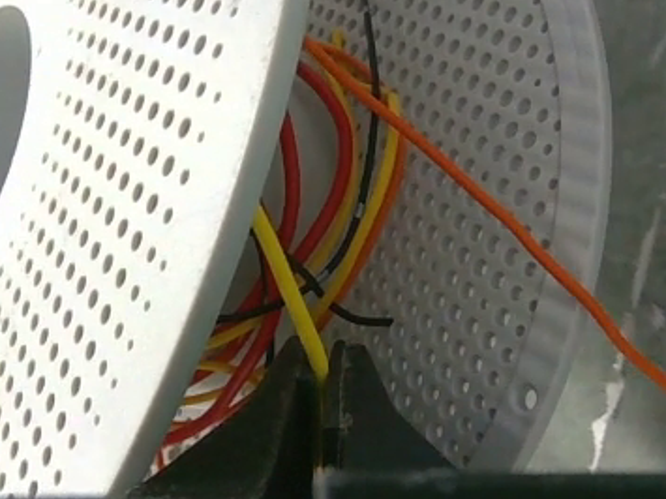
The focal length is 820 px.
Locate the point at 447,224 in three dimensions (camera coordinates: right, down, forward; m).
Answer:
(0.023, -0.005, 0.160)

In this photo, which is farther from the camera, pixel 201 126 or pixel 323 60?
pixel 323 60

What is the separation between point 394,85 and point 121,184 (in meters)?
0.084

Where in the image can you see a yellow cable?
(293,308)

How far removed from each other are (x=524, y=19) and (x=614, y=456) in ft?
0.374

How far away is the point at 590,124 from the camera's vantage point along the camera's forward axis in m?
0.137

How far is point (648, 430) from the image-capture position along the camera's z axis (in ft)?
0.627

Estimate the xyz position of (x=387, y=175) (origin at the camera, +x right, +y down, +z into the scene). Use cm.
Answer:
(1.1, -1.5, 16.7)

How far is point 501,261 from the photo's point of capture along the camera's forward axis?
14.9cm

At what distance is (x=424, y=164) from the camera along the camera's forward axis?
0.167m

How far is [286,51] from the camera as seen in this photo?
93 millimetres

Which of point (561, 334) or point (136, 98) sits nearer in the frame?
point (136, 98)

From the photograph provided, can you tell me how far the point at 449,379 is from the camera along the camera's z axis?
15.2 cm

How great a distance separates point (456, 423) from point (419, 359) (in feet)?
0.050

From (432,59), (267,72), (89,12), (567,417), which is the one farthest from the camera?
(567,417)

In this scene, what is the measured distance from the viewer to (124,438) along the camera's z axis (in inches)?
3.71

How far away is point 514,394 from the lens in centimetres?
14.0

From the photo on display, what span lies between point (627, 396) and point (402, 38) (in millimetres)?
103
